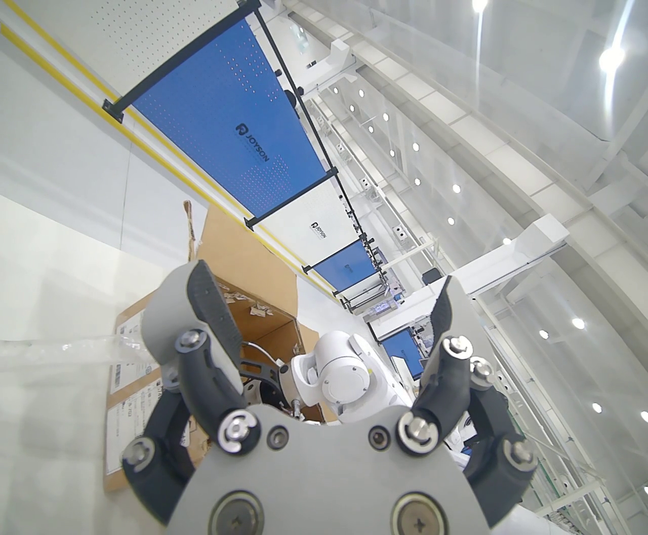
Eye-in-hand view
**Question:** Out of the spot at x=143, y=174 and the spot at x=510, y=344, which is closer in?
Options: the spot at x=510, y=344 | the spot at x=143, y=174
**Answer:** the spot at x=143, y=174

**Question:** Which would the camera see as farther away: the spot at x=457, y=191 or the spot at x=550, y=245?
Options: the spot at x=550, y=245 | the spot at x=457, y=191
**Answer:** the spot at x=457, y=191

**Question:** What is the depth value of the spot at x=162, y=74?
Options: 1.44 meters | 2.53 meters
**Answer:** 1.44 meters

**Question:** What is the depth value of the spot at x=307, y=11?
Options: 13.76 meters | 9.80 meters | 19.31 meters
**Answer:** 9.80 meters

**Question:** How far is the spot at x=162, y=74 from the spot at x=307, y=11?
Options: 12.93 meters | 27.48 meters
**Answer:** 12.93 meters

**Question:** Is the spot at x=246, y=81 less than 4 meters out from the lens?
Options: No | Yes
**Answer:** Yes

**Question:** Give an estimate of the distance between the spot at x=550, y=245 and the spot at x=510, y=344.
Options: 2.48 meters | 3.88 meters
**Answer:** 3.88 meters

